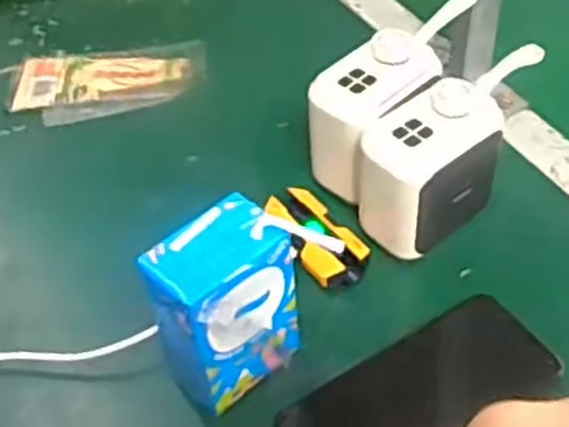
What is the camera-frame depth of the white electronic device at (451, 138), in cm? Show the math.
Edge pixels: (357, 196), (545, 55)
Physical span parallel to the image plane: about 15.1 cm
Span in pixels = sqrt((545 - 357)^2 + (196 - 55)^2) = 235 px
Focal length: about 810 px
Depth = focal length * physical span / span in pixels = 810 * 15.1 / 235 = 52.0 cm
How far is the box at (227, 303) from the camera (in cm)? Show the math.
Edge pixels: (176, 230), (274, 371)
Physical span parallel to the image plane: about 9.1 cm
Span in pixels = sqrt((274 - 176)^2 + (371 - 230)^2) = 172 px
Depth = focal length * physical span / span in pixels = 810 * 9.1 / 172 = 42.9 cm
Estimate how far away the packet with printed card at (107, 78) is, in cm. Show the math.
Edge pixels: (10, 95), (200, 75)
Physical span parallel to the image plane: about 14.8 cm
Span in pixels = sqrt((200 - 10)^2 + (95 - 75)^2) = 191 px
Depth = focal length * physical span / span in pixels = 810 * 14.8 / 191 = 62.8 cm
